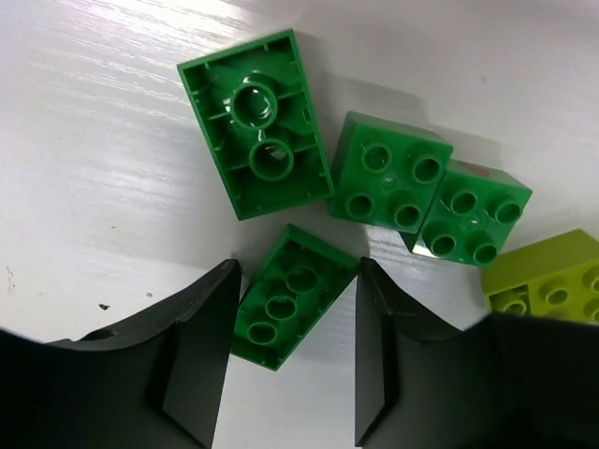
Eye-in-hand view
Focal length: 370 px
width of the small green brick at 304,273 in cm? Round it.
Answer:
3
What is the direct line distance between the small green brick at 304,273 and the dark green lego at 248,94 in cm? Round it.
Answer:
7
